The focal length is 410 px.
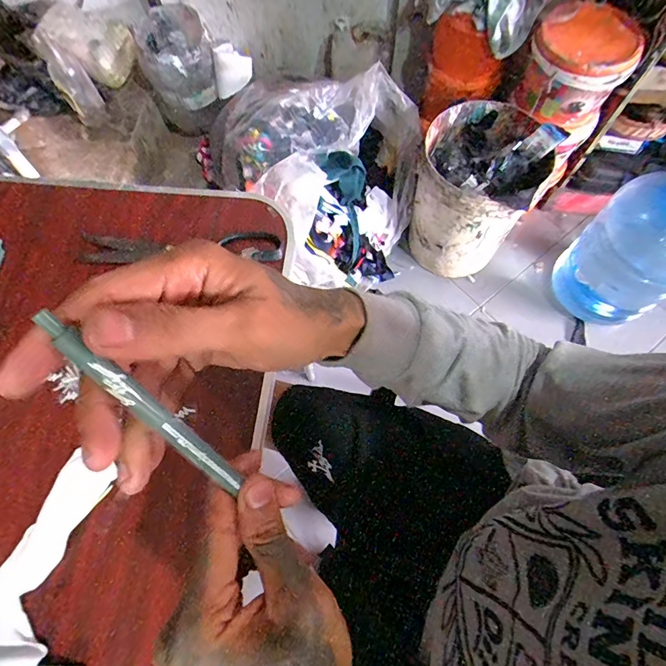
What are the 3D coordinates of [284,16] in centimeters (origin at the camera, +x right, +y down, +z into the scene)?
(-13.7, -88.9, 114.1)

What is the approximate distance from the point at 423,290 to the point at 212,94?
88.5 cm

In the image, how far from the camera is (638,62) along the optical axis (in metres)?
0.83

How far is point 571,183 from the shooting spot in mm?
1130

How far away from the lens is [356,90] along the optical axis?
956 mm

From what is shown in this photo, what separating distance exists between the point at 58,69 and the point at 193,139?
37.7cm

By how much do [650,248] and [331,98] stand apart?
0.79m

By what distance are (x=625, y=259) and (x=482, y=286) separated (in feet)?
1.27

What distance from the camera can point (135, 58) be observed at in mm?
1186

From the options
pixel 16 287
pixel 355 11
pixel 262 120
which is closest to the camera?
pixel 16 287

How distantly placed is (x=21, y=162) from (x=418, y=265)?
44.89 inches

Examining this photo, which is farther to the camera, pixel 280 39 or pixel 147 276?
pixel 280 39

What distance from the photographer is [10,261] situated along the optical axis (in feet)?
1.61

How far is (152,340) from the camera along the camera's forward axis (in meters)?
0.16

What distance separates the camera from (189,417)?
210 mm

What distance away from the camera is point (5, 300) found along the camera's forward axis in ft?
1.56

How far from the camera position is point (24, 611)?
36.5 centimetres

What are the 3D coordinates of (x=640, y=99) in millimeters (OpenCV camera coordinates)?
(704, -534, 930)

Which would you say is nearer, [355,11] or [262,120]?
[262,120]

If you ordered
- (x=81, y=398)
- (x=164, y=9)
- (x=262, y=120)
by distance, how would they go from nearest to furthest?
(x=81, y=398), (x=262, y=120), (x=164, y=9)

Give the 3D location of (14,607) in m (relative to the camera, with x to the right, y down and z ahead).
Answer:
(-0.287, 0.247, 0.366)

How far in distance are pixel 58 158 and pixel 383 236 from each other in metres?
0.98

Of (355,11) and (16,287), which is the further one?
(355,11)
